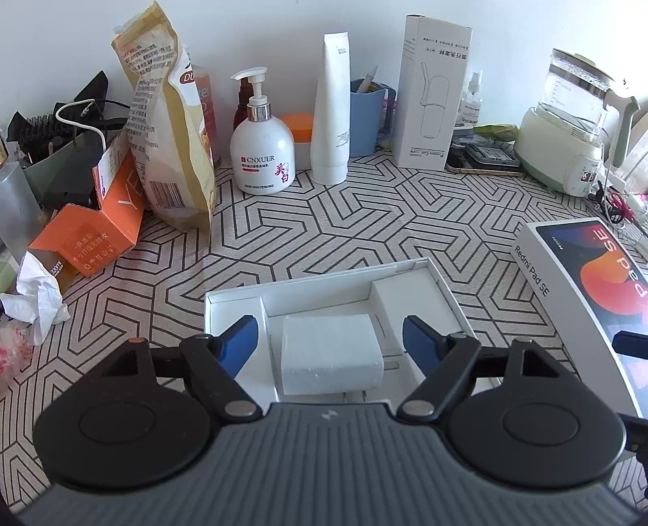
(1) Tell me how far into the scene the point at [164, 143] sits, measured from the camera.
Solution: 210 mm from the camera.
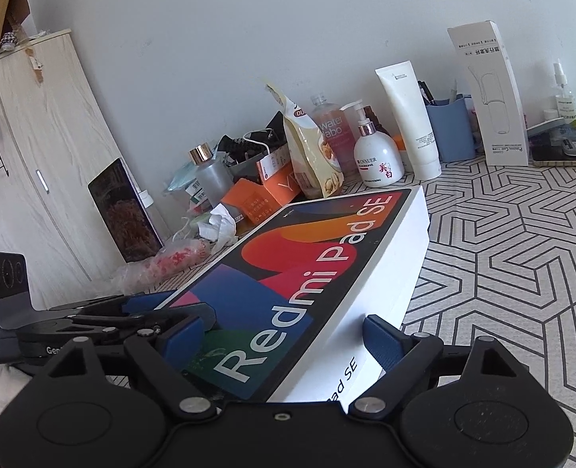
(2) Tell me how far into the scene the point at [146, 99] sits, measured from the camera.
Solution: 804 mm from the camera.
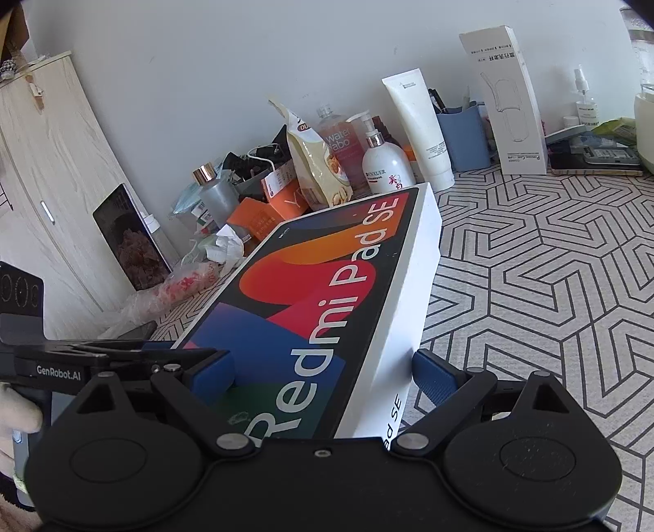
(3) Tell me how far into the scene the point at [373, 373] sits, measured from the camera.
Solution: 106 mm from the camera.
